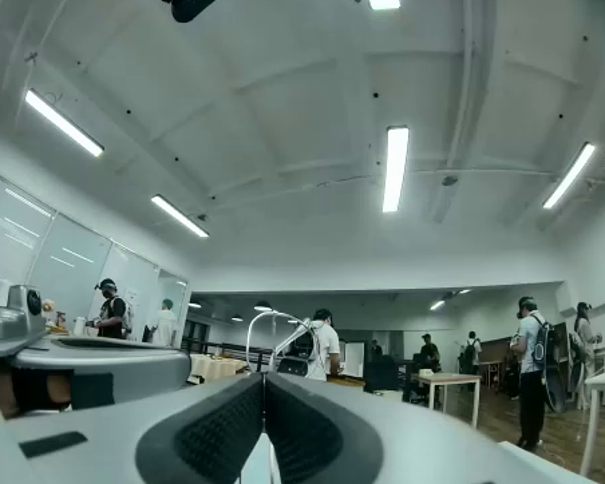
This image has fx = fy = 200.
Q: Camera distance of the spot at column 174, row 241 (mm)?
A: 3668 mm
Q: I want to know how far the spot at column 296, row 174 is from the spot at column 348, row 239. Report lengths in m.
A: 1.457 m
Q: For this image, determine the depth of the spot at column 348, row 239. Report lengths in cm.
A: 370.7 cm
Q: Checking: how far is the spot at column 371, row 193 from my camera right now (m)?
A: 3.399 m
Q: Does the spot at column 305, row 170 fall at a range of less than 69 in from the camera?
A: No
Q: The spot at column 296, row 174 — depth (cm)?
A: 323.3 cm
